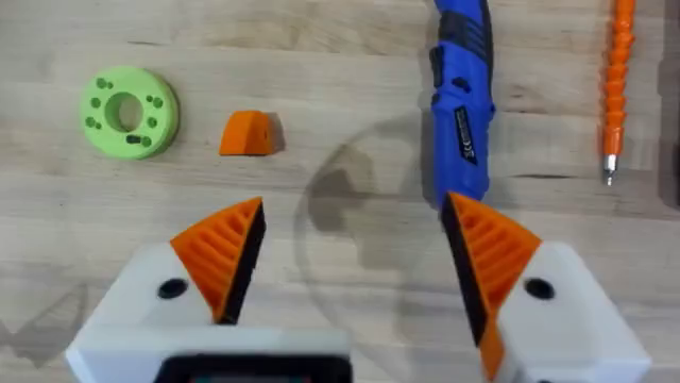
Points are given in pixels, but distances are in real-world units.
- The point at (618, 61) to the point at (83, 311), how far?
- 57.6 cm
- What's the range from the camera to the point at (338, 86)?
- 37.5 cm
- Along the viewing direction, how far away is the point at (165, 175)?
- 38.9 cm
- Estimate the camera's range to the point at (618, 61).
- 34.9 cm
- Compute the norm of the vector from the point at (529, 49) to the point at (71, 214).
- 48.0 cm
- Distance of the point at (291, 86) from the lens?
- 37.7 cm
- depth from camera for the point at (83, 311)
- 40.5 cm
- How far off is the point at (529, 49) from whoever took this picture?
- 36.4 cm
